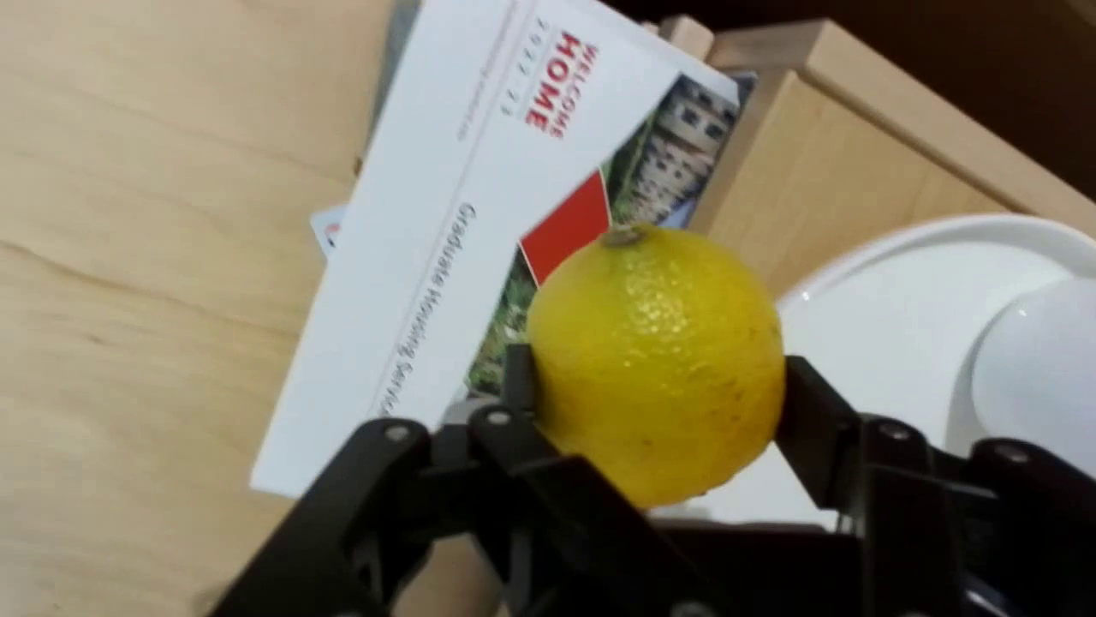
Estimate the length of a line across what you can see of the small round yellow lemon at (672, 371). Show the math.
Actual span ≈ 6.8 cm
Edges: (547, 278), (768, 443)
Span in the image = √((768 - 547)² + (443 - 278)²) = 276 px
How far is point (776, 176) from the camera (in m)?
0.240
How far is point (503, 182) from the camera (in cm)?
23.6
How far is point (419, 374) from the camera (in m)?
0.261
